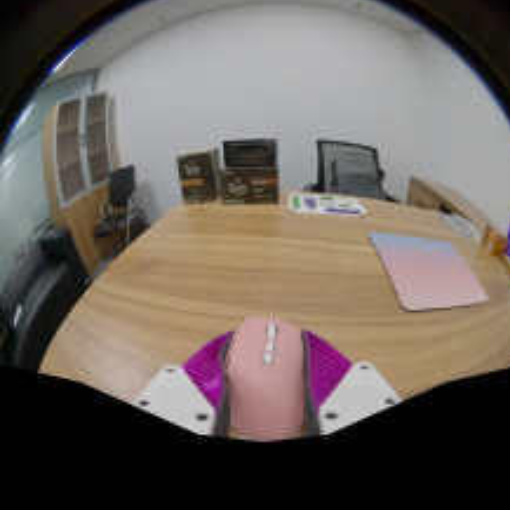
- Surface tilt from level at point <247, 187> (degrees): 88
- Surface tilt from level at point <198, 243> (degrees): 0
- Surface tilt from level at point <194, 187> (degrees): 89
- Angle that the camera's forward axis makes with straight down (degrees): 56
